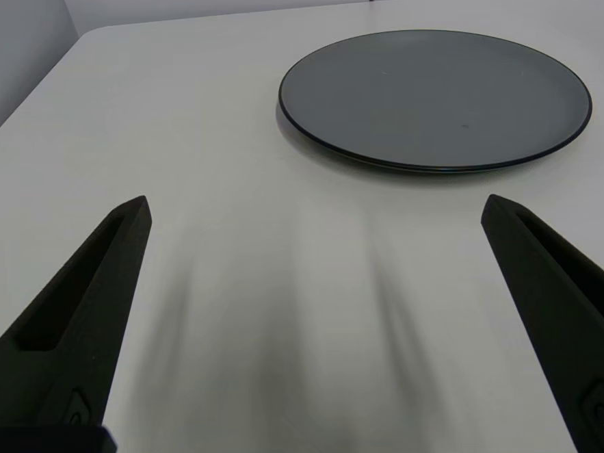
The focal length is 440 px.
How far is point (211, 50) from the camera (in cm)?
49.0
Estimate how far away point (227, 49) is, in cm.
49.0
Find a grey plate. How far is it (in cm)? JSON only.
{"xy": [433, 101], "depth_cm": 34.9}
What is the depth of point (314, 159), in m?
0.318
